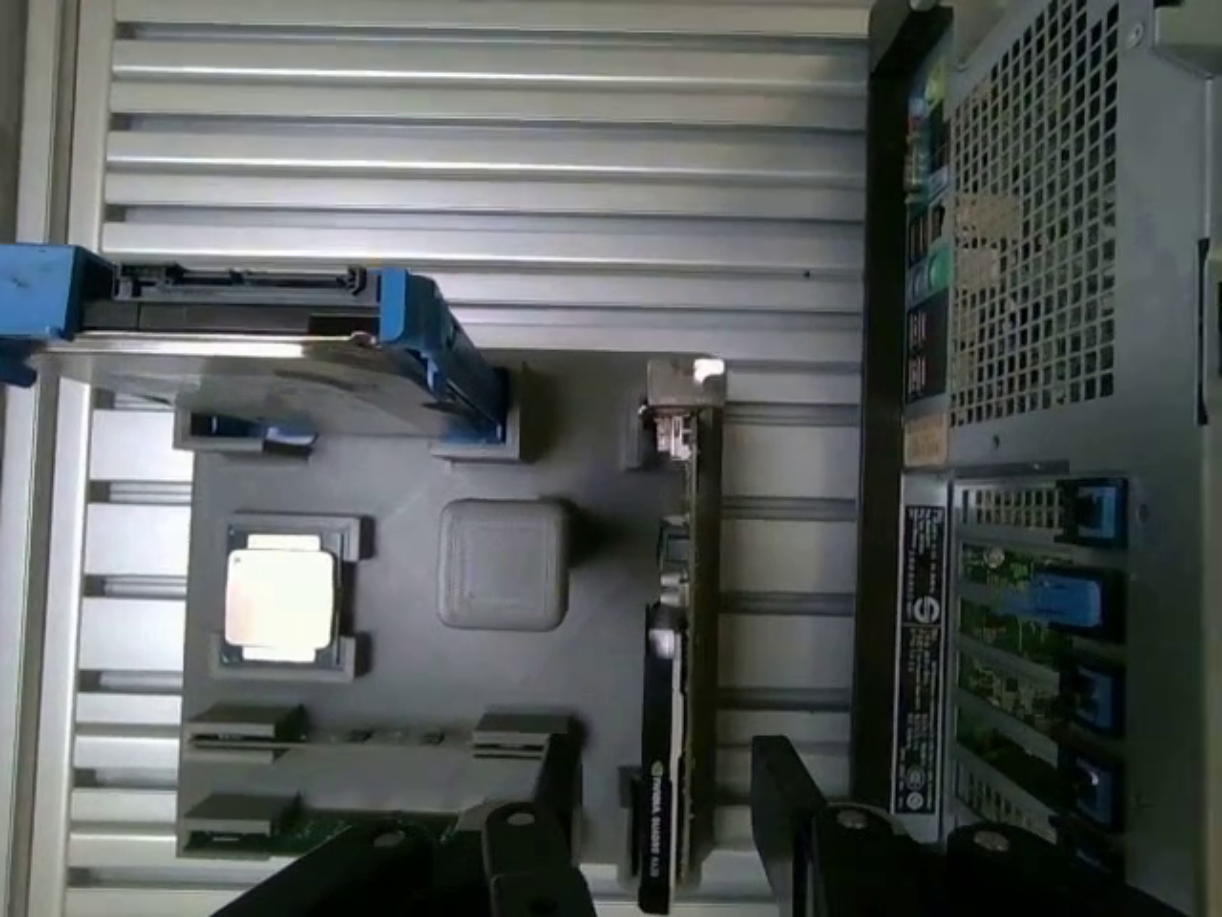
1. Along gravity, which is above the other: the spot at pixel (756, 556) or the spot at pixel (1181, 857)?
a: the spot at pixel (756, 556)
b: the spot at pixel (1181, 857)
b: the spot at pixel (1181, 857)
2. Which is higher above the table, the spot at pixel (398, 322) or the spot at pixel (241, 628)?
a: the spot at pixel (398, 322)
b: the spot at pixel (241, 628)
a: the spot at pixel (398, 322)
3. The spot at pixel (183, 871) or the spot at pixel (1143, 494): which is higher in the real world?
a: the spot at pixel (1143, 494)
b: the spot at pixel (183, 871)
a: the spot at pixel (1143, 494)
